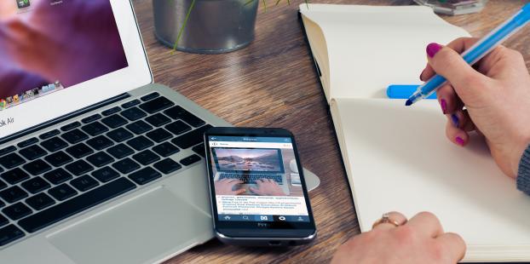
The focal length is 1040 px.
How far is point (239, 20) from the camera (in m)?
1.176
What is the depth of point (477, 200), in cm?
94.3
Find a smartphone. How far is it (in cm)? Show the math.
Pixel: (257, 187)
Edge pixels: (229, 128), (284, 245)
Size in pixels = sqrt((284 - 229)^2 + (245 - 128)^2) = 129 px
True size ≈ 11.3 cm
Depth = focal length * true size / size in pixels = 1040 * 11.3 / 129 = 91.1 cm
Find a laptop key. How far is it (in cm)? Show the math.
Pixel: (75, 204)
Edge pixels: (22, 226), (131, 182)
Size in pixels = sqrt((131 - 22)^2 + (226 - 182)^2) = 118 px
True size ≈ 10.1 cm
Depth = focal length * true size / size in pixels = 1040 * 10.1 / 118 = 89.0 cm
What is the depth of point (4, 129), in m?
0.957
